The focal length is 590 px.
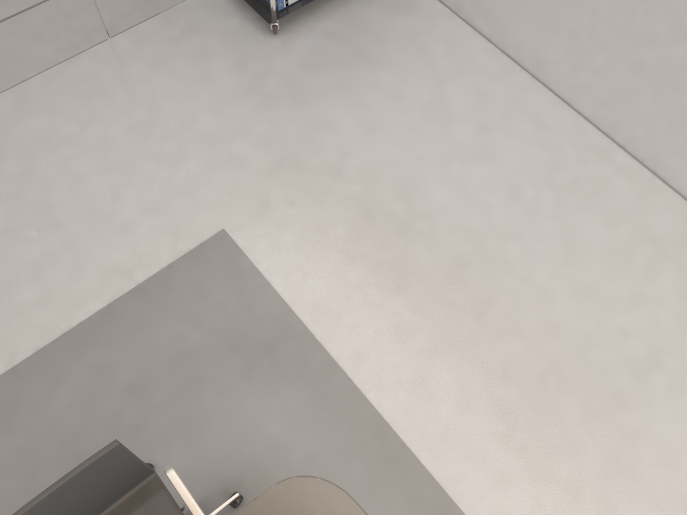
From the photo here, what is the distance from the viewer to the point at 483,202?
324 cm

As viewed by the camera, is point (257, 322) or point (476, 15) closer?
point (257, 322)

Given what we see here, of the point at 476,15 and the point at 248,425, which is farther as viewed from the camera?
the point at 476,15

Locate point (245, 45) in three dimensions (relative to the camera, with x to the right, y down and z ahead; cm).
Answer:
(-61, -132, 370)

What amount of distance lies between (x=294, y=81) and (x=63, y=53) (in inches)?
54.5

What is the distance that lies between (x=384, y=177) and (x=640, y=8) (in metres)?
1.49

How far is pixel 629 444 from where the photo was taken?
2.69 metres

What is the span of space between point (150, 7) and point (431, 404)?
2.93 meters

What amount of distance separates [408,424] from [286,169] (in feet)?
4.96

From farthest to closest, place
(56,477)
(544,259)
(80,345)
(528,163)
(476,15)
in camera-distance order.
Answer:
(476,15), (528,163), (544,259), (80,345), (56,477)

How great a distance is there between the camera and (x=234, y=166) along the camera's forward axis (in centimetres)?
329

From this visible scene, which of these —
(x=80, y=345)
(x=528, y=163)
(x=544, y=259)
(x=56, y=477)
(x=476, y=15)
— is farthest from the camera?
(x=476, y=15)

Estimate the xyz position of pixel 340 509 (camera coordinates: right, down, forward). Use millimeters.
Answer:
(-9, 789, 1858)

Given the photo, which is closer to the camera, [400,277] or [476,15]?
[400,277]

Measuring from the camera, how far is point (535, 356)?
286cm

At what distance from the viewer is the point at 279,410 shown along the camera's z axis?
8.86 feet

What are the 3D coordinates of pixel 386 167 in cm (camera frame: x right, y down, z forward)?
(24, -50, 333)

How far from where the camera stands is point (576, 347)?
2.89 m

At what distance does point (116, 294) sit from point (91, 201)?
1.88 ft

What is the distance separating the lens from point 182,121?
3.42m

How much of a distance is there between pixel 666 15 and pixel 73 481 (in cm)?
313

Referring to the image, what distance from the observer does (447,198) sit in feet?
10.7

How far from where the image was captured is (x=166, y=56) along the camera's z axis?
3.63 m
